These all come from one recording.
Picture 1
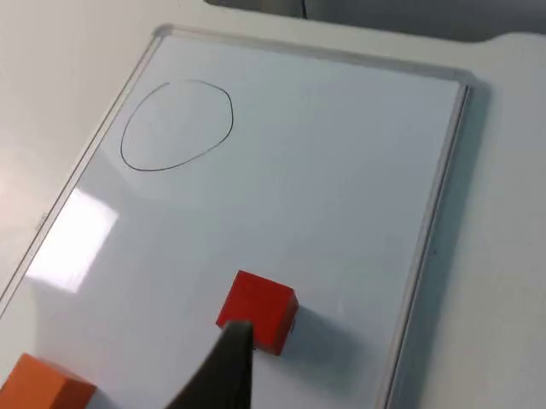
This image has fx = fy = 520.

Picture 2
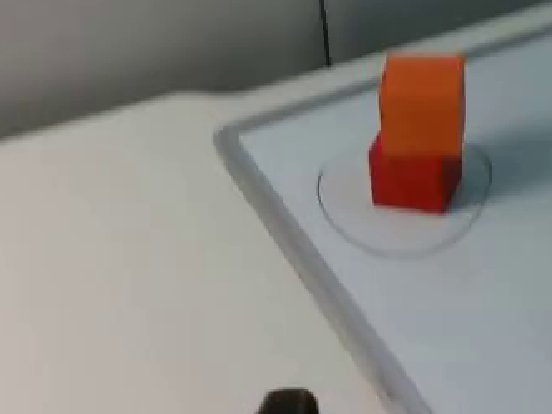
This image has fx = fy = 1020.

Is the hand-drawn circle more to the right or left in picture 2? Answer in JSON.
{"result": "right"}

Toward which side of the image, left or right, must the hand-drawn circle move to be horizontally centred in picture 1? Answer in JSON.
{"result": "right"}

